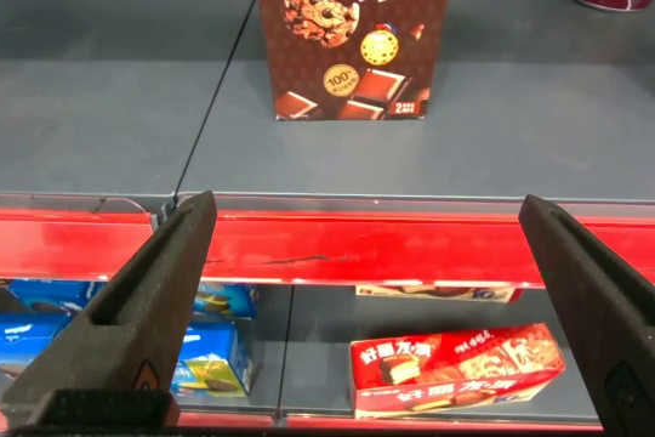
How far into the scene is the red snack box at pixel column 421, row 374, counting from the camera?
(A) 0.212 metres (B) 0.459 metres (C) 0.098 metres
B

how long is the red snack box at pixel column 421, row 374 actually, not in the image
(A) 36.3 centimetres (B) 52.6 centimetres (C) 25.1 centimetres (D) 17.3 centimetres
C

